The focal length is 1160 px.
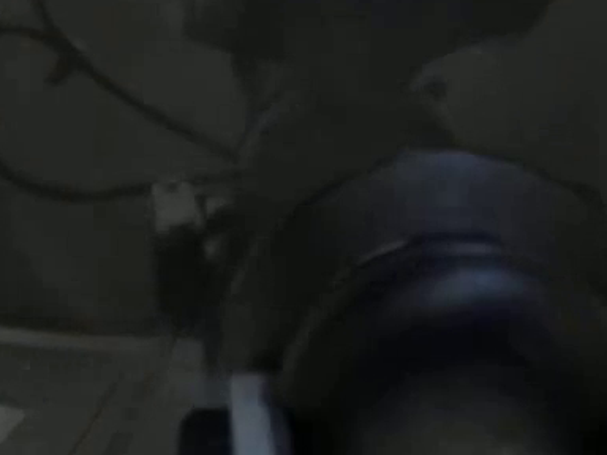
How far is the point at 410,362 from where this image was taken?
15.0cm

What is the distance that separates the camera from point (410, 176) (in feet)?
0.56

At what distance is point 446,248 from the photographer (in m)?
0.16

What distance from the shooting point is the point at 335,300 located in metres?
0.16

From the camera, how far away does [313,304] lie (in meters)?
0.16

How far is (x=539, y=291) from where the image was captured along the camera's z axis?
154mm

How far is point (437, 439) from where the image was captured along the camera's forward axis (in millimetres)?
153

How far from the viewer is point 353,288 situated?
156mm
